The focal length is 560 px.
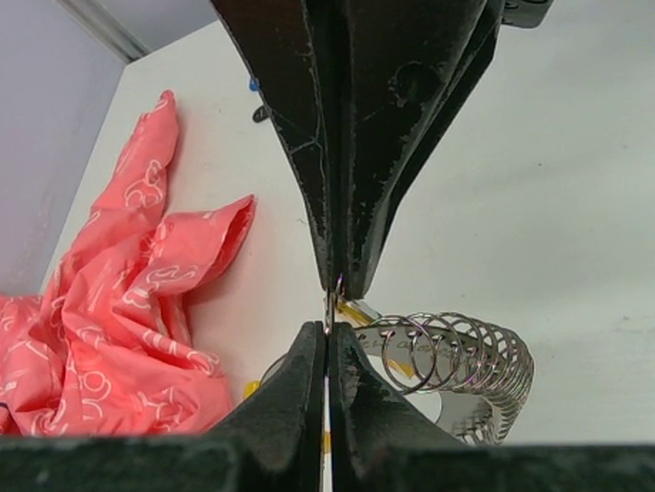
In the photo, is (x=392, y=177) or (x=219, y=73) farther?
(x=219, y=73)

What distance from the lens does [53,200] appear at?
74.5 centimetres

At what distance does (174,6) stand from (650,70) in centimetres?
67.3

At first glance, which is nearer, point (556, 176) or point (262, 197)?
point (556, 176)

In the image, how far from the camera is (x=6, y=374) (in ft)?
1.402

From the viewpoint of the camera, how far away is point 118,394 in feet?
1.417

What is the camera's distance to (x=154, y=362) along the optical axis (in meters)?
0.408

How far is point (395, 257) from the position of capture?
1.361ft

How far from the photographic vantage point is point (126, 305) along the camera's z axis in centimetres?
42.9

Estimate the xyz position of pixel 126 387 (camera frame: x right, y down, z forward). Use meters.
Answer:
(-0.156, 0.110, 0.430)

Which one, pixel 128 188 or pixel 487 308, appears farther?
pixel 128 188

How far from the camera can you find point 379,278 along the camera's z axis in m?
0.413

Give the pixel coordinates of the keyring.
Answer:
(456, 355)

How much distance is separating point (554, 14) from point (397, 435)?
45.7 cm

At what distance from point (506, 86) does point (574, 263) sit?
16.7 centimetres

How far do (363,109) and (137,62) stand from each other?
0.832 metres

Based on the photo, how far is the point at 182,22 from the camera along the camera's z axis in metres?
0.846

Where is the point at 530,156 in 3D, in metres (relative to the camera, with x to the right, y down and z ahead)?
(0.144, -0.064, 0.393)
